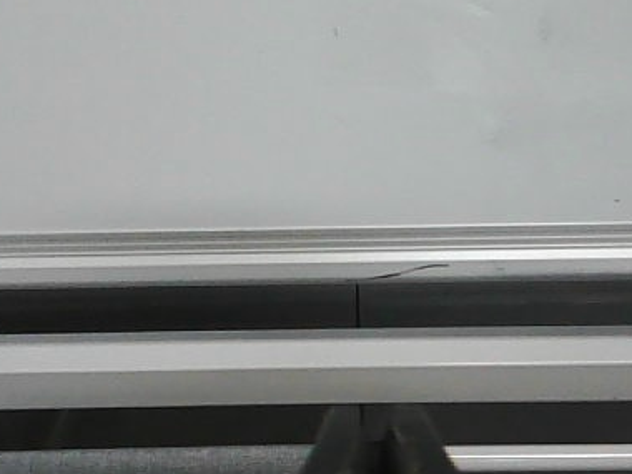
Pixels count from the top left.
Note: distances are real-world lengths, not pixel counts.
Q: Determine the distance from the spot at pixel (463, 458) to the spot at pixel (449, 237).
A: 7.2 cm
Q: More than 50 cm between the camera and the spot at pixel (180, 135)? Reply YES or NO.
A: NO
Q: For this image, determine the depth of the spot at pixel (463, 458).
A: 26.6 cm
Q: What's the depth of the spot at pixel (42, 286) in this frame?
A: 26.7 cm
Q: Distance of the spot at pixel (511, 195) from the lens?
A: 25.8 cm
